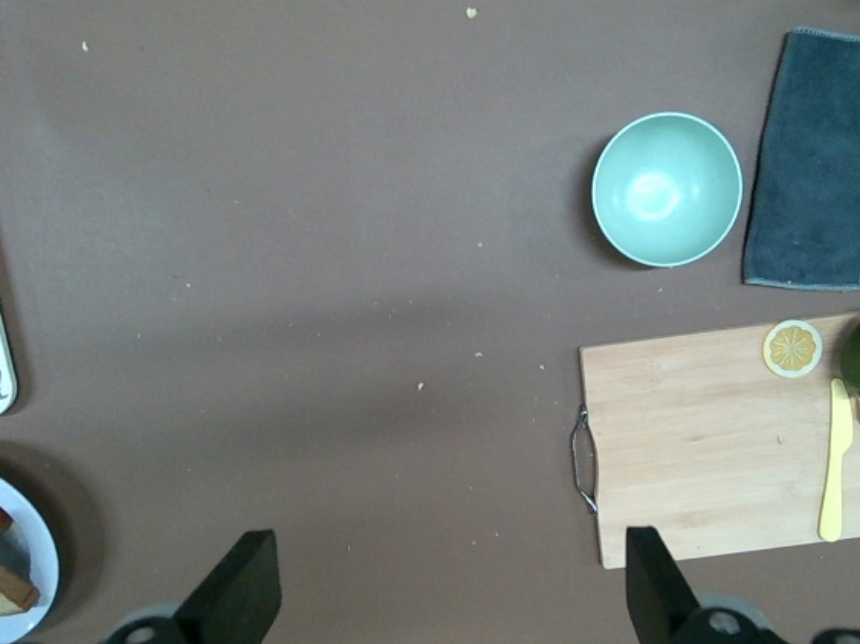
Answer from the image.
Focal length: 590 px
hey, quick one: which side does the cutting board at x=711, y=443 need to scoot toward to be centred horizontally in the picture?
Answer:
left
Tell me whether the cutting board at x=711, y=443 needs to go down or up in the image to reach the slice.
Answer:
up
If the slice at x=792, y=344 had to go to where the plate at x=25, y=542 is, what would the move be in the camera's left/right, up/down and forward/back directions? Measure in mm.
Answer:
763 mm left / 200 mm down / 10 mm forward
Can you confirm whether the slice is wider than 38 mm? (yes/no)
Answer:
yes
